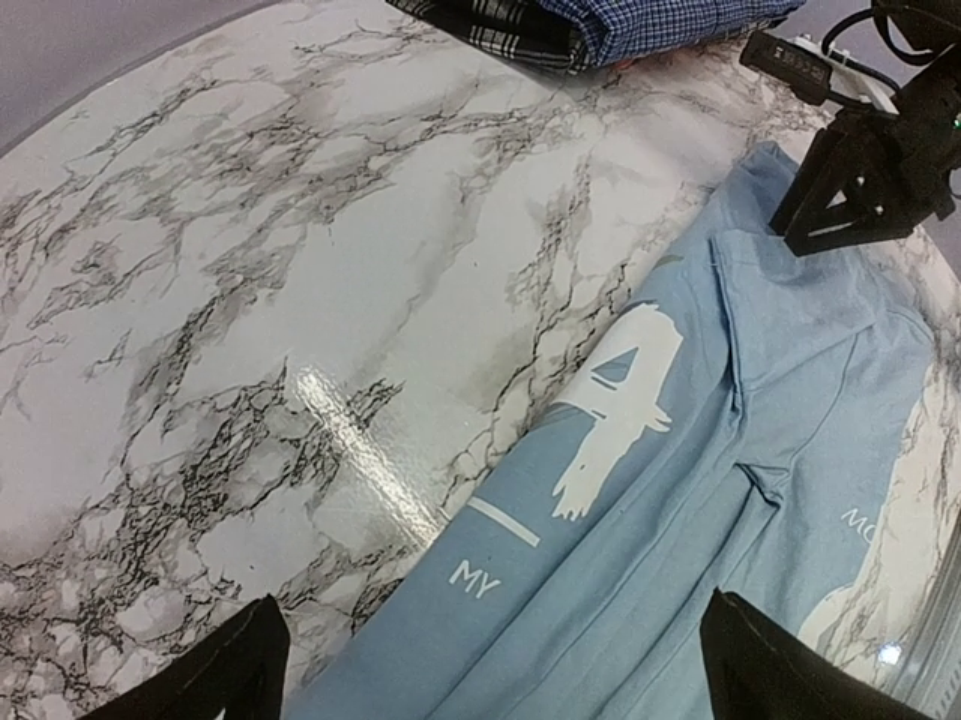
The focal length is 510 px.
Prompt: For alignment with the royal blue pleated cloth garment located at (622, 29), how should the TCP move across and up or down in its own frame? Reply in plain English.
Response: Move 83 millimetres to the right and 174 millimetres up to align with the royal blue pleated cloth garment located at (622, 29).

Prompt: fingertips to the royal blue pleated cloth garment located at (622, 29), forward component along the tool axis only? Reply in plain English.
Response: About 270 millimetres along the axis.

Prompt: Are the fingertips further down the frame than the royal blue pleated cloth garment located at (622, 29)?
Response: Yes.

